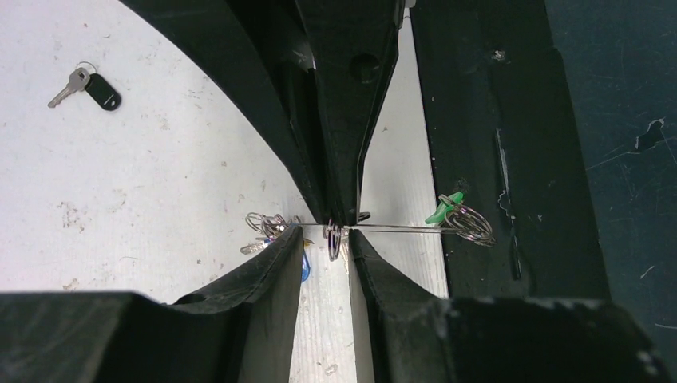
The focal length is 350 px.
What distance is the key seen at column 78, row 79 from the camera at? About 352 mm.
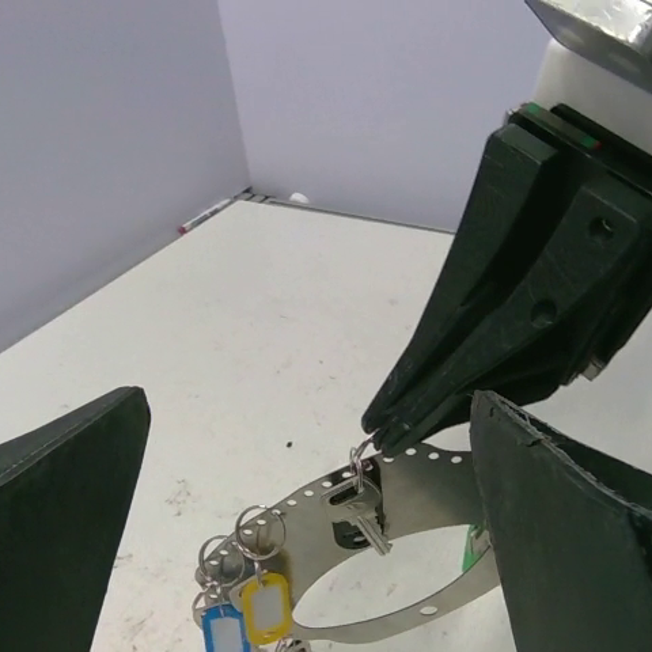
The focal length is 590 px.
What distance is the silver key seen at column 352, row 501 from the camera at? About 240 mm.
